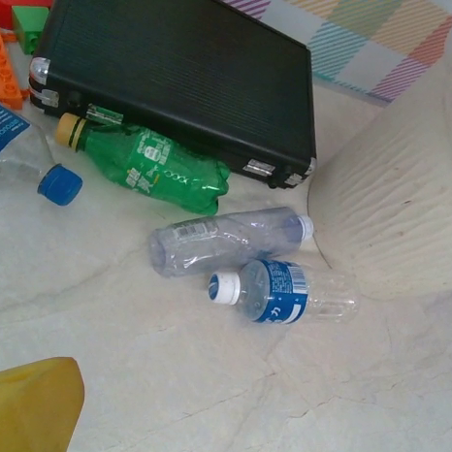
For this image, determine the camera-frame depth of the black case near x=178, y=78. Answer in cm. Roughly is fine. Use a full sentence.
The black case near x=178, y=78 sits 39 centimetres from the camera.

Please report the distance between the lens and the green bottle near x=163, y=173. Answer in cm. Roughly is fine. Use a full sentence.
The range from the camera to the green bottle near x=163, y=173 is 35 centimetres.

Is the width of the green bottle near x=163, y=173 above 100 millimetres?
No

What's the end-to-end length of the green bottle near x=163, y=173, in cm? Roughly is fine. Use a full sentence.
In real life, the green bottle near x=163, y=173 is about 16 centimetres long.

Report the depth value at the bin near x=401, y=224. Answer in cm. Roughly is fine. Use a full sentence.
From the lens, the bin near x=401, y=224 is about 37 centimetres away.

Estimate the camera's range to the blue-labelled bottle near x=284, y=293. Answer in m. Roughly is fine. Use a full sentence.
The distance between the lens and the blue-labelled bottle near x=284, y=293 is 0.36 metres.

